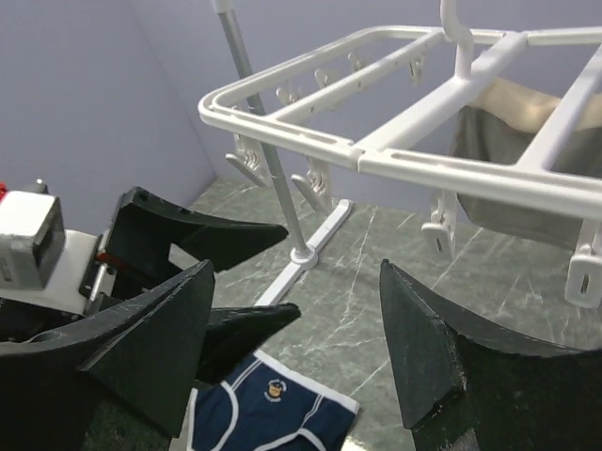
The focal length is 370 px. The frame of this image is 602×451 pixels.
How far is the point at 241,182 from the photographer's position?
1111 millimetres

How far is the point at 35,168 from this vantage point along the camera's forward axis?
2.501ft

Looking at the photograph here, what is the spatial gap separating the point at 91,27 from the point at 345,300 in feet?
2.631

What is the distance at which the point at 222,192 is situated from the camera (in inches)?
43.46

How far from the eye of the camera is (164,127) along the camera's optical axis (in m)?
1.000

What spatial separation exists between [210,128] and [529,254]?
845mm

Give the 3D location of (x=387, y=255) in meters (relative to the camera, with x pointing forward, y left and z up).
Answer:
(0.784, -0.168, -0.067)

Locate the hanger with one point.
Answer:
[376,155]

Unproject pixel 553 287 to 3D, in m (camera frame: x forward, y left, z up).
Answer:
(0.644, -0.432, -0.112)

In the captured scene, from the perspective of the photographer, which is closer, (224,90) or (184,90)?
(224,90)

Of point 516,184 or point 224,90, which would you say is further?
point 224,90

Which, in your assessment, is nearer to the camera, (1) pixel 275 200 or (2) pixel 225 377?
(2) pixel 225 377

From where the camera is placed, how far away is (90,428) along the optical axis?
0.069m

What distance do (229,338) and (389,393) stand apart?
44.3 cm

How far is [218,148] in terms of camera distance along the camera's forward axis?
3.588 feet

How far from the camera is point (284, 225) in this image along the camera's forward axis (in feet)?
3.043

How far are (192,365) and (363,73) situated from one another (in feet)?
0.991

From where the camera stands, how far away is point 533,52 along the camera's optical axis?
0.518m
